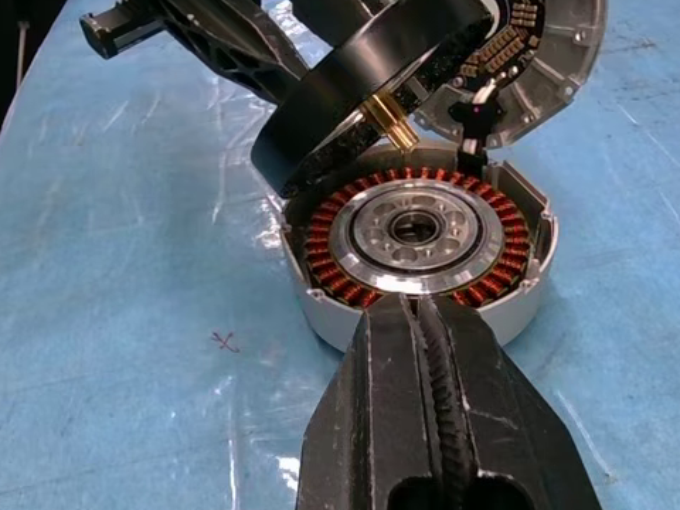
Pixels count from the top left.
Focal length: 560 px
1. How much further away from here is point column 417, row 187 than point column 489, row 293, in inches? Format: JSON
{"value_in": 1.4}
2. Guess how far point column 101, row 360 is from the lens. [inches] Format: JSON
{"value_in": 7.8}
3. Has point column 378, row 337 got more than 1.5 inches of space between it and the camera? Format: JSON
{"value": true}
